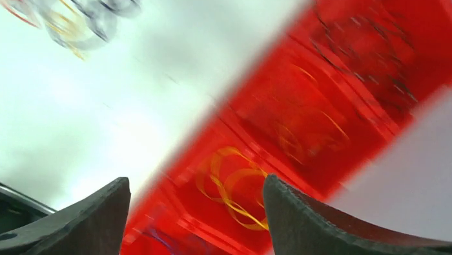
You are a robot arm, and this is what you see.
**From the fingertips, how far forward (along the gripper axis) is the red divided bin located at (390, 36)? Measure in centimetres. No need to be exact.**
Still 24 centimetres.

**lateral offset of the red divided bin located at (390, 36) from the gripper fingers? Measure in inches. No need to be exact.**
Around 9 inches to the right.

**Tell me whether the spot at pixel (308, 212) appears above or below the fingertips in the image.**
In the image, the spot at pixel (308, 212) is below the fingertips.

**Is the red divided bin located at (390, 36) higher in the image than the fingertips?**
Yes.

